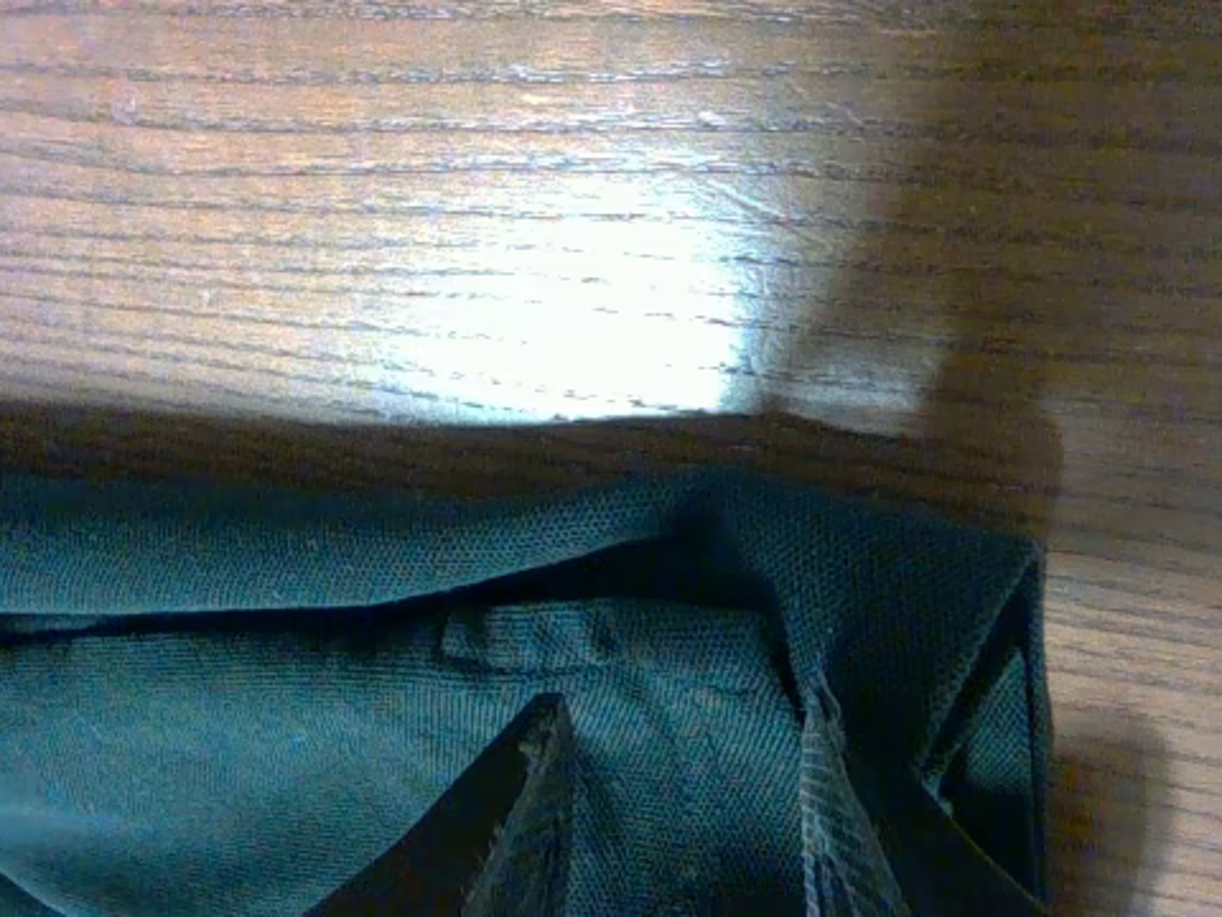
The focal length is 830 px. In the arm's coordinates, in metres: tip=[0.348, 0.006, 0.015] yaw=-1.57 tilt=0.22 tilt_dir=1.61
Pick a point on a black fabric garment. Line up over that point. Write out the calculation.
Black fabric garment: at (215, 671)
Going straight down, the gripper lands at: (709, 688)
Gap right in the picture ≈ -0.079 m
Gap up in the picture ≈ -0.014 m (as if seen from straight overhead; perspective puts the point's pixel above the landing spot)
Picture right, in the arm's axes = (cos(yaw), sin(yaw)) = (cos(-1.57), sin(-1.57)) = (0.001, -1.000)
Picture up, in the arm's axes = (-sin(yaw), cos(yaw)) = (1.000, 0.001)
Move = gap right * picture right + gap up * picture up = -0.079 * (0.001, -1.000) + (-0.014) * (1.000, 0.001) = (-0.014, 0.079) m
Target = tip + move = (0.348, 0.006) + (-0.014, 0.079) = (0.334, 0.085) m
Length of the move = sqrt((-0.014)^2 + 0.079^2) = 0.080 m
Lined up before moving (within 0.02 m)? 0.080 >= 0.02, so no
